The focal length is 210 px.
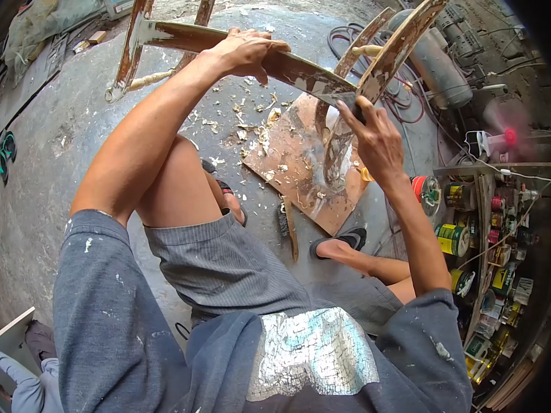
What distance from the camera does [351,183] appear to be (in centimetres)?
79.8

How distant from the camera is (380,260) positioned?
1.832 feet

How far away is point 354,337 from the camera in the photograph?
0.748ft

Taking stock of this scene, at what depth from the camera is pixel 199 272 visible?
271mm

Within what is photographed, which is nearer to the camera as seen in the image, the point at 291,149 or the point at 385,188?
the point at 385,188

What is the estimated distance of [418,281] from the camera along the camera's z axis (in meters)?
0.285

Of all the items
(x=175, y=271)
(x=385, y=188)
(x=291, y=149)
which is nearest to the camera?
(x=175, y=271)

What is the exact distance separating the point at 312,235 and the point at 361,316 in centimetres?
40.9

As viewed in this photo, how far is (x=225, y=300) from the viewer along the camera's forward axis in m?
0.300

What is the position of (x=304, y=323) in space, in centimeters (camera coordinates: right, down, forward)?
(5.0, 18.9, 30.5)

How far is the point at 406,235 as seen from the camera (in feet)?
1.006

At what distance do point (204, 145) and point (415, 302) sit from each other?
72.4 centimetres

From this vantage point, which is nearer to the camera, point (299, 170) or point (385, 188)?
point (385, 188)

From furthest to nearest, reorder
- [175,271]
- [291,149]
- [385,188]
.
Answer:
1. [291,149]
2. [385,188]
3. [175,271]

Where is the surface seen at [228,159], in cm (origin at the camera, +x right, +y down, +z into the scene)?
(-15.8, -16.1, 69.3)

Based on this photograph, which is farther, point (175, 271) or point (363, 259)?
point (363, 259)

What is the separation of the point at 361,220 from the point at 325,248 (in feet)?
0.791

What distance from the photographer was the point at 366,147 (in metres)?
0.314

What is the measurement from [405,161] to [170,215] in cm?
106.8

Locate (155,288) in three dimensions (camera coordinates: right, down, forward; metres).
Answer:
(-0.449, 0.312, 0.661)

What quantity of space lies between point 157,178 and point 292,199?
562 mm

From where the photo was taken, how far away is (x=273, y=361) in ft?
0.746

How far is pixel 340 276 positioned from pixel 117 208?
845 mm
